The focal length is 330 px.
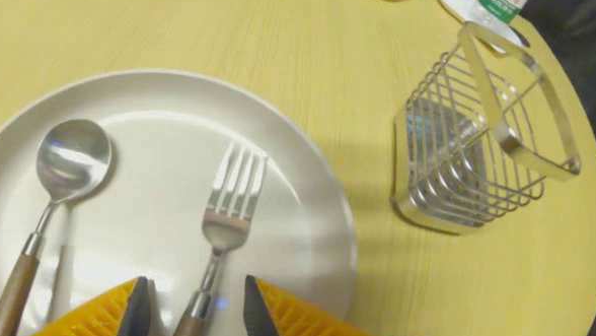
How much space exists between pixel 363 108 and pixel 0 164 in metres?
0.26

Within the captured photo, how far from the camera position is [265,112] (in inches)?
7.74

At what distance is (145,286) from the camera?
131 mm

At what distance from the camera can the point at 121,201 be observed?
16.6 centimetres

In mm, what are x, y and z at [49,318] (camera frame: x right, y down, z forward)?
(-122, 96, 121)

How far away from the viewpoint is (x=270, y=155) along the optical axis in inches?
7.83

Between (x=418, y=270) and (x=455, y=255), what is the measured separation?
0.04 metres

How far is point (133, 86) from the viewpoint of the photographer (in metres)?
0.19

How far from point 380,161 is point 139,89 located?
0.570 ft

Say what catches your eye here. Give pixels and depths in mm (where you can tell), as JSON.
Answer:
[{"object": "wire holder", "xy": [476, 150]}, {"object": "spoon", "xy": [68, 165], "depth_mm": 153}]

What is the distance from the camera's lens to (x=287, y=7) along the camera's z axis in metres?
0.30

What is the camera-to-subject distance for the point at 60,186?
148 millimetres

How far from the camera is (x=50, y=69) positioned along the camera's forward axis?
0.20 m

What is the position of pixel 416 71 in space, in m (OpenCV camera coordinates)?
(0.119, -0.101, 0.296)

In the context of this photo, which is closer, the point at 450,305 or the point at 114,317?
the point at 114,317

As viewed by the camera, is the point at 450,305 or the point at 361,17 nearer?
the point at 450,305

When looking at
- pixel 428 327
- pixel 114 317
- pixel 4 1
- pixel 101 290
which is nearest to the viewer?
pixel 114 317

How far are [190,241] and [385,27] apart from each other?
0.31 meters
